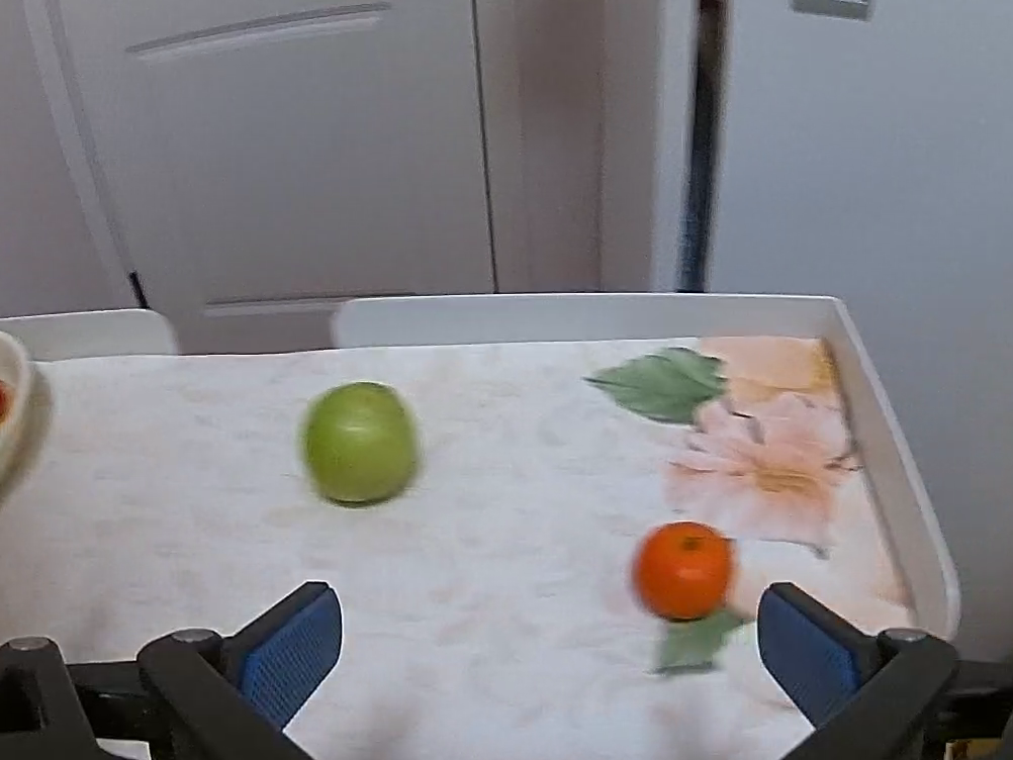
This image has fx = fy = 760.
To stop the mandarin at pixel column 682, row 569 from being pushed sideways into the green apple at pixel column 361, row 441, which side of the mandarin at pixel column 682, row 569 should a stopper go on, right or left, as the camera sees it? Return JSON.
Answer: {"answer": "left"}
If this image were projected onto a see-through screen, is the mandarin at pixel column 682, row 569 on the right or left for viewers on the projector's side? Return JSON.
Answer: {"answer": "right"}
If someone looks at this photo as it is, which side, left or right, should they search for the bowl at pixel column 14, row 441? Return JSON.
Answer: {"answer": "left"}
